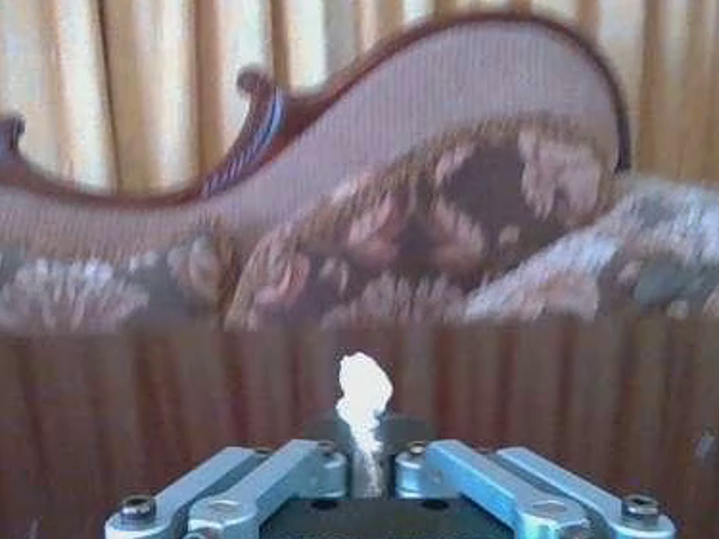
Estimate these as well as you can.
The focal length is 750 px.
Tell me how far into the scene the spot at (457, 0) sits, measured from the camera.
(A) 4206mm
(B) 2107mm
(B)
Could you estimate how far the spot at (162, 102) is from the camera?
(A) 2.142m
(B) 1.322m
(A)
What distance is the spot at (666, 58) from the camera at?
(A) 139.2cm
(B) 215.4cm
(B)
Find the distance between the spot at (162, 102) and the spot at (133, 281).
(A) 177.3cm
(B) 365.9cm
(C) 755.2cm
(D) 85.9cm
(D)
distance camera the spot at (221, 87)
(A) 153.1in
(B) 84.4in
(B)
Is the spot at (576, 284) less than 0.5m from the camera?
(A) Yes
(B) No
(B)
